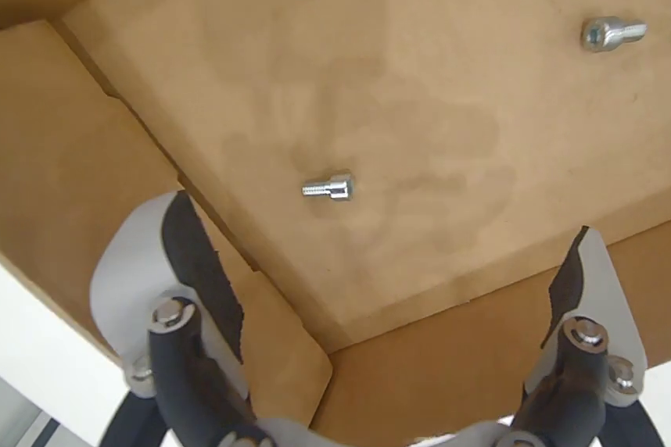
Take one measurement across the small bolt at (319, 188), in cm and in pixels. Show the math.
Real size ≈ 2.3 cm
Endpoints: (301, 190), (352, 186)
Size in pixels = sqrt((352 - 301)^2 + (190 - 186)^2) = 51 px
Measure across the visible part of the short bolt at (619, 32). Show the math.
Real size ≈ 2.5 cm
Endpoints: (580, 36), (646, 30)
Size in pixels = sqrt((646 - 580)^2 + (36 - 30)^2) = 66 px
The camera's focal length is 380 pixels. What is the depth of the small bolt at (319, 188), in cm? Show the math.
Depth = focal length * real size / size in pixels = 380 * 2.3 / 51 = 17.1 cm
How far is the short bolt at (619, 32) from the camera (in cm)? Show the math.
Depth = focal length * real size / size in pixels = 380 * 2.5 / 66 = 14.4 cm
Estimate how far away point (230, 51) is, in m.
0.143
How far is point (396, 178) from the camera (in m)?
0.169
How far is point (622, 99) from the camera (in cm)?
15.4
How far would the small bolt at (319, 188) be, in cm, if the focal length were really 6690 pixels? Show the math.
Depth = focal length * real size / size in pixels = 6690 * 2.3 / 51 = 301.7 cm
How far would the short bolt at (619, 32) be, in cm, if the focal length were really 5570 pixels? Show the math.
Depth = focal length * real size / size in pixels = 5570 * 2.5 / 66 = 211.0 cm
